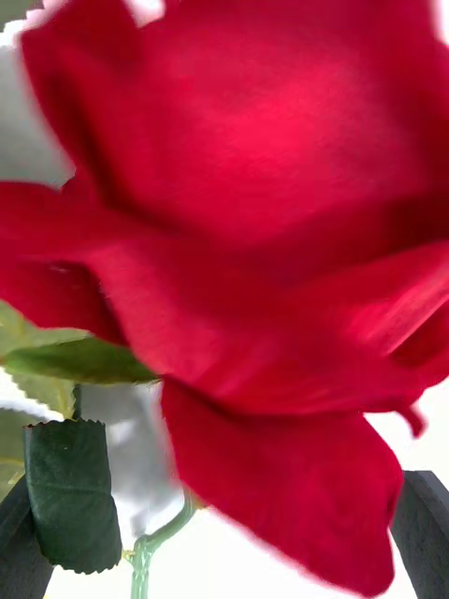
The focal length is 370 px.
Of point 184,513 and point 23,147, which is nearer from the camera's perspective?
point 23,147

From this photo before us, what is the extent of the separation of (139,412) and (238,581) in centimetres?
7.3

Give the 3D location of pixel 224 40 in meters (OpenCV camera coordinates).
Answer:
(0.001, -0.061, 0.085)

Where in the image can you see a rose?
[253,234]

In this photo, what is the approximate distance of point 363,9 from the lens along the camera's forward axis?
0.084 meters

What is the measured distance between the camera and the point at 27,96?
0.295 ft

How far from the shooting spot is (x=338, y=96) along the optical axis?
8.8 centimetres

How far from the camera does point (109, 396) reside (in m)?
0.109

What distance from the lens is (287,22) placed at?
0.084 metres

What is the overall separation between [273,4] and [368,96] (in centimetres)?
3.1

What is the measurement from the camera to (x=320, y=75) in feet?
0.284

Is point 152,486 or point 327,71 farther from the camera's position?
point 152,486

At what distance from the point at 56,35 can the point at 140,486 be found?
12.8 cm

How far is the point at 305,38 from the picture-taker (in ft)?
0.279

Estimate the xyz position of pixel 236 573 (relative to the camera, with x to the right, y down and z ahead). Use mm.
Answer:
(6, 95, 126)

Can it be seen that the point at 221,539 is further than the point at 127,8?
Yes

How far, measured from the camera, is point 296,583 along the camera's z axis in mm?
127

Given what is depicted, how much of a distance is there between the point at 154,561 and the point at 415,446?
96mm
